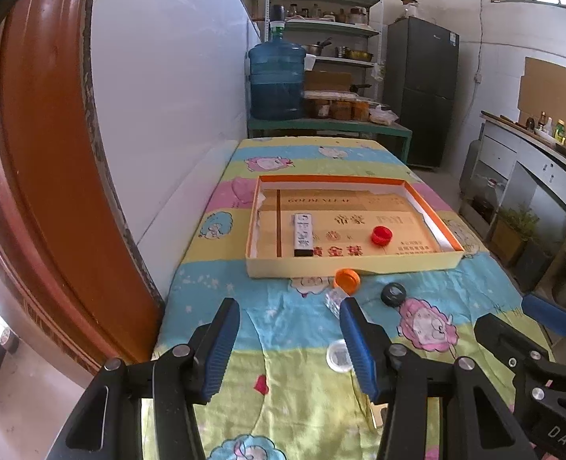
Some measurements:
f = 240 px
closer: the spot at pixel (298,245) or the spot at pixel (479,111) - The spot at pixel (298,245).
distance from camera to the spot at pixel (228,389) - 17.5 centimetres.
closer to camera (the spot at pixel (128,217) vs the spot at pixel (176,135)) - The spot at pixel (128,217).
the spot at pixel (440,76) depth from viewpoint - 149.2 centimetres.
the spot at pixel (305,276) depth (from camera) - 28.4 centimetres.
